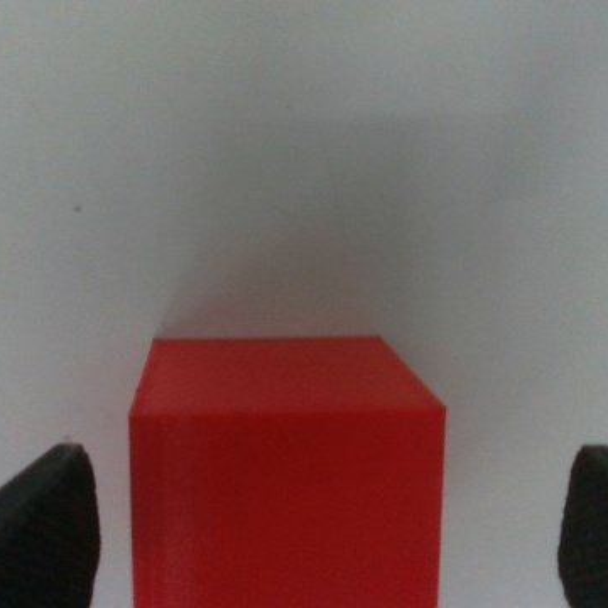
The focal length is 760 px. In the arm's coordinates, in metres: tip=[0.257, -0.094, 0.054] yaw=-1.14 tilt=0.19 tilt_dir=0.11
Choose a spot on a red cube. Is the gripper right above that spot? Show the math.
Red cube: pixel (286, 465)
Spot straight below the gripper: (328, 495)
Gap right in the picture ≈ -0.006 m
Gap up in the picture ≈ 0.005 m
Picture right, in the arm's axes = (cos(yaw), sin(yaw)) = (cos(-1.14), sin(-1.14)) = (0.418, -0.909)
Picture up, in the arm's axes = (-sin(yaw), cos(yaw)) = (0.909, 0.418)
Move = gap right × picture right + gap up × picture up = -0.006 × (0.418, -0.909) + 0.005 × (0.909, 0.418) = (0.002, 0.008) m
New position = tip + move = (0.257, -0.094) + (0.002, 0.008) = (0.259, -0.086) m
Length of the move = √(0.002² + 0.008²) = 0.008 m
Lined up (within 0.02 m)? 0.008 < 0.02, so yes
